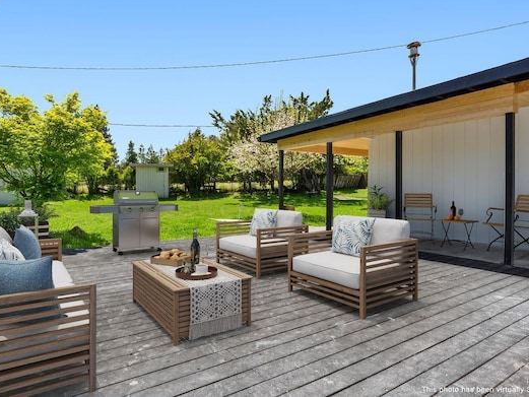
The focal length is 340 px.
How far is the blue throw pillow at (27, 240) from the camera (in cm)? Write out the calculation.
Endpoints: (16, 228), (40, 257)
Physical size ≈ 31.5 cm
Size in pixels = √((40 − 16)² + (257 − 228)²) = 38 px
Depth = focal length × physical size ÷ size in pixels = 340 × 31.5 ÷ 38 = 281.8 cm
